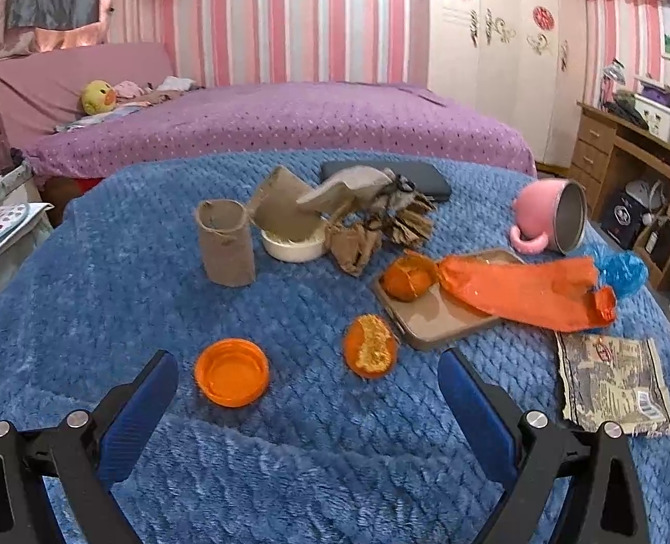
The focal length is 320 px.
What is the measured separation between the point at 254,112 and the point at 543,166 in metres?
2.545

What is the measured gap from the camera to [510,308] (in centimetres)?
20.4

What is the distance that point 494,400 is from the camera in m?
0.077

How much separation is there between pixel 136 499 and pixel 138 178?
40.9 centimetres

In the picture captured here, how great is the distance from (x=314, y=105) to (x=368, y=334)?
1.092 metres

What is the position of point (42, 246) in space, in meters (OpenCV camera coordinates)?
(-0.327, -0.026, 0.244)

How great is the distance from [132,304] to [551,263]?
1.084 feet

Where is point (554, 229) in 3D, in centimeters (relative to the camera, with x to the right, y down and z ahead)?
(21.6, -3.9, 25.6)

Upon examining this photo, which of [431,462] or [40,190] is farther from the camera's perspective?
[40,190]

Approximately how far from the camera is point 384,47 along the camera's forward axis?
2276 millimetres

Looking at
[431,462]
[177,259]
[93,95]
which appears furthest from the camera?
[93,95]

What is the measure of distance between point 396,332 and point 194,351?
129 mm

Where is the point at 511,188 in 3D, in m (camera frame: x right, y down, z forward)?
(0.253, -0.115, 0.391)

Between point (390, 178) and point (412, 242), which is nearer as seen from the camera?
point (390, 178)

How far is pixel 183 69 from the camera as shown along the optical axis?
228.2 centimetres

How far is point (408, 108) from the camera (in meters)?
1.055

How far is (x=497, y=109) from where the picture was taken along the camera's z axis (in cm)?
204.6

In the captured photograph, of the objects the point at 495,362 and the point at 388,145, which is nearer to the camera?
the point at 495,362

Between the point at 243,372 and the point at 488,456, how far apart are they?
13.4 centimetres

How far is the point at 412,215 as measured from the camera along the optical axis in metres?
0.271

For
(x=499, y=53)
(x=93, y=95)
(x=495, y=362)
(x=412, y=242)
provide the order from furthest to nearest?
(x=499, y=53), (x=93, y=95), (x=412, y=242), (x=495, y=362)

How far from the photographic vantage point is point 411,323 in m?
0.204

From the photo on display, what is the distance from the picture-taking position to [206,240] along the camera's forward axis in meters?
0.204
